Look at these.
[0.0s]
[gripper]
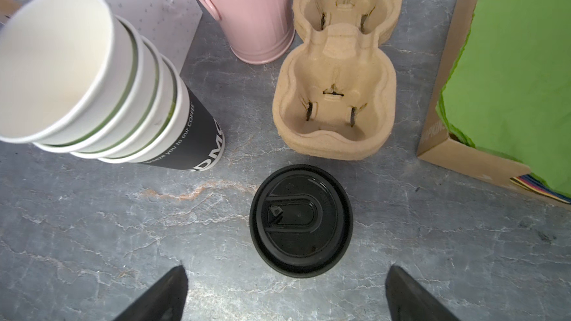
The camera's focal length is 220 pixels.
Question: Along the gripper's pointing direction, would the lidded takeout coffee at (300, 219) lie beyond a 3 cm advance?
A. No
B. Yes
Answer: B.

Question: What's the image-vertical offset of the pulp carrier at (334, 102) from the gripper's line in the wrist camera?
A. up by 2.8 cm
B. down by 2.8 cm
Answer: A.

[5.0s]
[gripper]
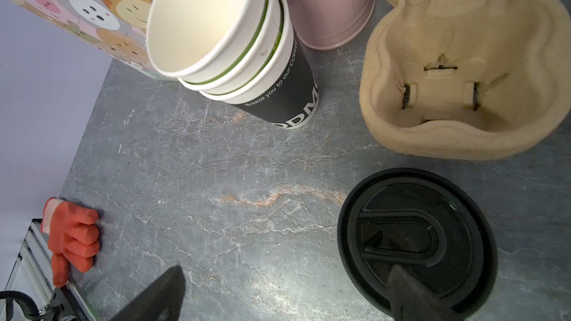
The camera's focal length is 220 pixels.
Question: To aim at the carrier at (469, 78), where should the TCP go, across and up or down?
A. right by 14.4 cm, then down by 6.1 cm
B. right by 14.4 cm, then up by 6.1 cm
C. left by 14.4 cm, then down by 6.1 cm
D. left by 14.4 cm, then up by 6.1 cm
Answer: B.

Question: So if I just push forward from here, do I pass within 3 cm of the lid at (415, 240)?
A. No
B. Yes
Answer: A.

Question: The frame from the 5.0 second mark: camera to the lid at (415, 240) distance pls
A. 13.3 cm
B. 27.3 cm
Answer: A.

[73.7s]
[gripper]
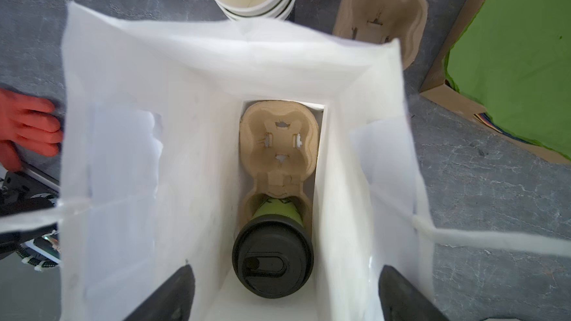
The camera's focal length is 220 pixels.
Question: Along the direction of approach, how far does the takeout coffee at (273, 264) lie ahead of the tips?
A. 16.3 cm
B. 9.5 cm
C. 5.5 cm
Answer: B.

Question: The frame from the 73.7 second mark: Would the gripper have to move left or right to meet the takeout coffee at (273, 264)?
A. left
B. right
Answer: A.

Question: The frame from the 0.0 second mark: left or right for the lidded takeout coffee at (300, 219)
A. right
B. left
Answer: A.

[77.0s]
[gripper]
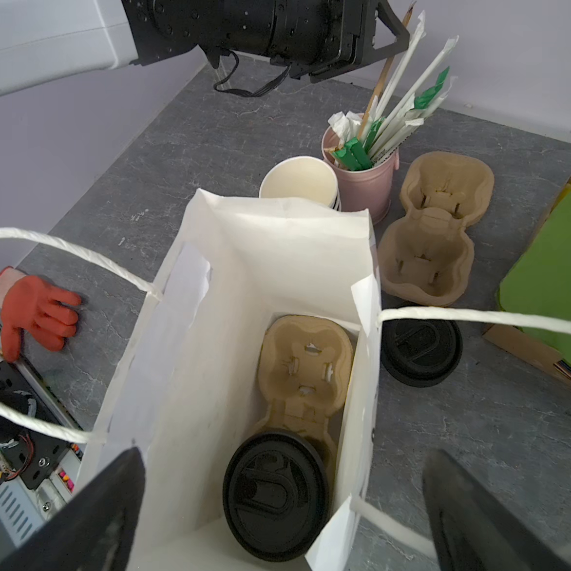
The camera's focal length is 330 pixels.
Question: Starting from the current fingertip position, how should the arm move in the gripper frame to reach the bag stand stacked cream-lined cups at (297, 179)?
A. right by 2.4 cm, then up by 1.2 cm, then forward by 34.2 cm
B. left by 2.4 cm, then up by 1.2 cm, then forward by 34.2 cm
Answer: A.

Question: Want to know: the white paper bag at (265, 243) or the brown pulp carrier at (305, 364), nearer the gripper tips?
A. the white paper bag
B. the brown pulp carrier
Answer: A.

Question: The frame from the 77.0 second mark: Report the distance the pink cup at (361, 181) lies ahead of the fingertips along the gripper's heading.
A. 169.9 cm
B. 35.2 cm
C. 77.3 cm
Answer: B.

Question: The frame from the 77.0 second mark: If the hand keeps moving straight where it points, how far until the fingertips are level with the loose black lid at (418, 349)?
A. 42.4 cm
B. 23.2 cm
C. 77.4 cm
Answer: B.

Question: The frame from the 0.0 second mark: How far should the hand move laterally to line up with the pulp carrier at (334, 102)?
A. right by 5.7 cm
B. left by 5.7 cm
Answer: A.

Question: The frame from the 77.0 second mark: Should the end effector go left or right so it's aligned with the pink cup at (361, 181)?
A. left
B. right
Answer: B.

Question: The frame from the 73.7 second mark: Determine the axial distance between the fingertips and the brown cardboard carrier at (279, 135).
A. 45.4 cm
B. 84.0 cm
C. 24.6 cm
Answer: C.

